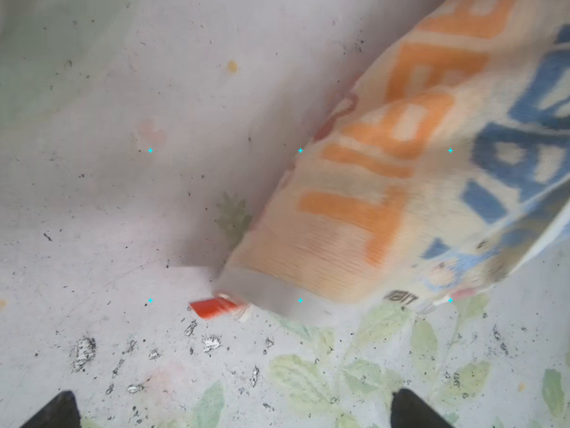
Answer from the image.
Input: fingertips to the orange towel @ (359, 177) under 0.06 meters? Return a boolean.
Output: False
